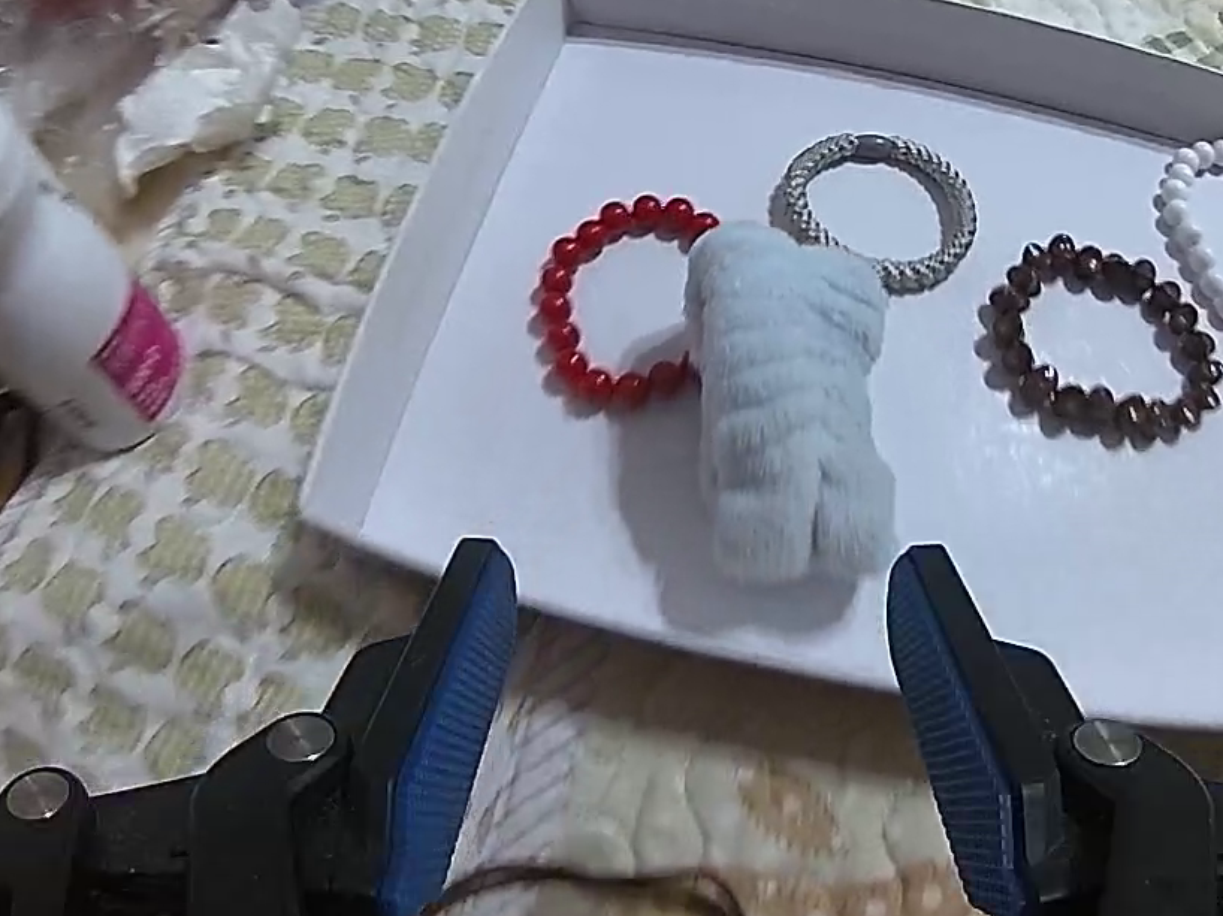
1. Is the shallow white box at pixel (637, 76) or the pale blue fluffy scrunchie at pixel (787, 326) the nearer one?
(a) the pale blue fluffy scrunchie
(b) the shallow white box
a
2. Need the pale blue fluffy scrunchie at pixel (787, 326)'s length.
(a) 27 centimeters
(b) 15 centimeters
(c) 8 centimeters
c
